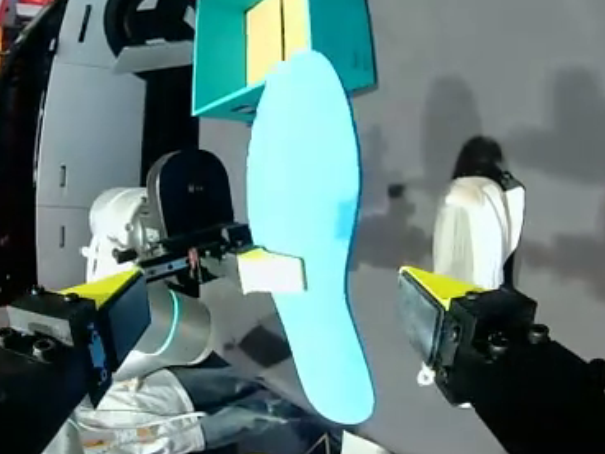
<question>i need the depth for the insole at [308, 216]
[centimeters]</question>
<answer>roughly 20.0 cm</answer>
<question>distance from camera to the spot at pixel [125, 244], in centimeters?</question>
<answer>roughly 32.2 cm</answer>
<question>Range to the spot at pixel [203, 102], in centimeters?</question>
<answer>roughly 67.8 cm</answer>
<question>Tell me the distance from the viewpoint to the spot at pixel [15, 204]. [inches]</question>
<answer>roughly 74.5 in</answer>
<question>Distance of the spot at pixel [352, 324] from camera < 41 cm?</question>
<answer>yep</answer>
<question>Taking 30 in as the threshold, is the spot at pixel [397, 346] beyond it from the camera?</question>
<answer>nope</answer>
